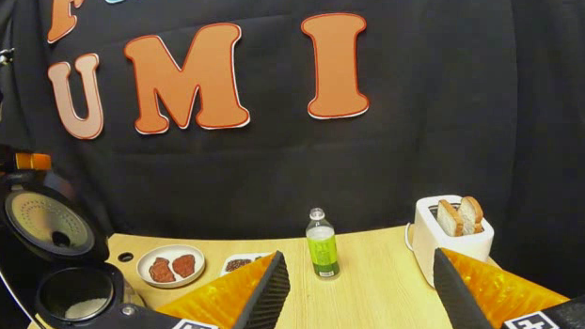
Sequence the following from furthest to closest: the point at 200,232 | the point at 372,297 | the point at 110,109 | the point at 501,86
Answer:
the point at 200,232, the point at 110,109, the point at 501,86, the point at 372,297

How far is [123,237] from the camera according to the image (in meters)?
0.962

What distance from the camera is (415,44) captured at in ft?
2.296

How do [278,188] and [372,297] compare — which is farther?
[278,188]

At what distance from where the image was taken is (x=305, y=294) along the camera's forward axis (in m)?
0.621

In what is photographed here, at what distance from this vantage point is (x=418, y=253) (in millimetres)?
627

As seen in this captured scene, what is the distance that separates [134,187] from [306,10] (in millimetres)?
827

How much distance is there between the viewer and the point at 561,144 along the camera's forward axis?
1.881ft

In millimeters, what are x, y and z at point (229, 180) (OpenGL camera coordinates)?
(-186, -55, -878)

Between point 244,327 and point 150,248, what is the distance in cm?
95.3

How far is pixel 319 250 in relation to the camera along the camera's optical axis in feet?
2.089

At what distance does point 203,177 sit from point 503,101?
956 millimetres

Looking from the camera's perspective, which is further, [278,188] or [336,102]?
[278,188]

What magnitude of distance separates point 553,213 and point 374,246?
549 mm

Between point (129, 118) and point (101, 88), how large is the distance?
0.527 feet

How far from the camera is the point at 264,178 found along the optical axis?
2.850 feet

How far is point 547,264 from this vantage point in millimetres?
638

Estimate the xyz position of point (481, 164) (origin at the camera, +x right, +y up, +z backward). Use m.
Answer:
(0.587, -0.016, -0.811)

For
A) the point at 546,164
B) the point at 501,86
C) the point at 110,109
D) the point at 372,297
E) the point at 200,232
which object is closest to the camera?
the point at 372,297

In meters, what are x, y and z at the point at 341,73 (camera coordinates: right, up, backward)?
(0.125, 0.269, -0.745)

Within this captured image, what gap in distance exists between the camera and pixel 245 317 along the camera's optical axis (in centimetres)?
9.7

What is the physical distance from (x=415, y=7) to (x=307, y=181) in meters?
0.644

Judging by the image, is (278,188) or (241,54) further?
(278,188)
